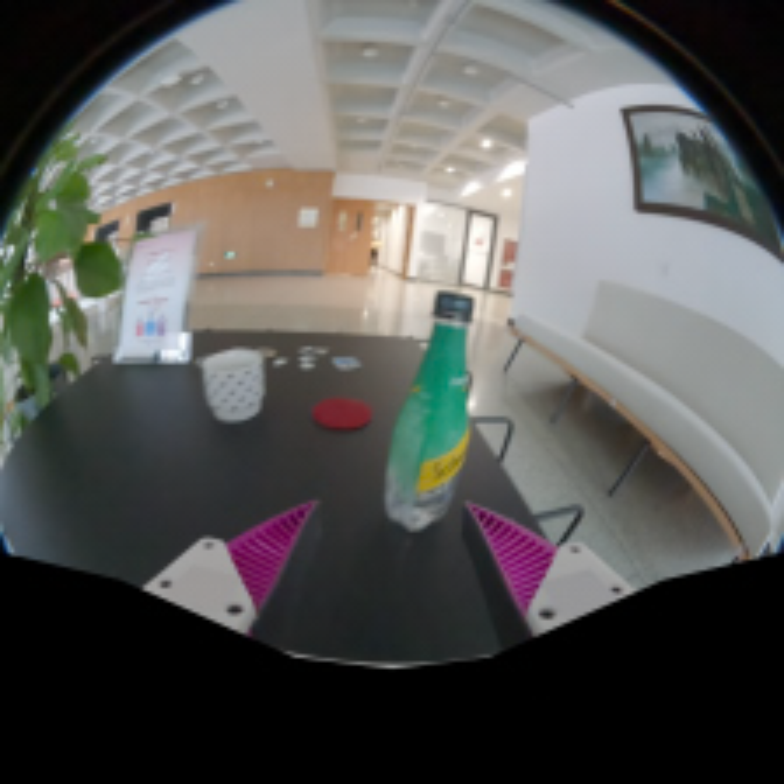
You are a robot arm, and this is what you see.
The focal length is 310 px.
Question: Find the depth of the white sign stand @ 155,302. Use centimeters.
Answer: Close to 52.5 cm.

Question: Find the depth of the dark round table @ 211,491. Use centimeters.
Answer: Close to 27.1 cm.

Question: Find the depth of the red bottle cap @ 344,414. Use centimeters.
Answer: Close to 45.7 cm.

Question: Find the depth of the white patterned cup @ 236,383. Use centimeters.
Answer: Close to 37.3 cm.

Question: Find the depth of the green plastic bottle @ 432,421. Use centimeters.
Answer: Close to 22.6 cm.

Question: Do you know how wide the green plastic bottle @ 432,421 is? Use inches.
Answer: It's about 2.0 in across.

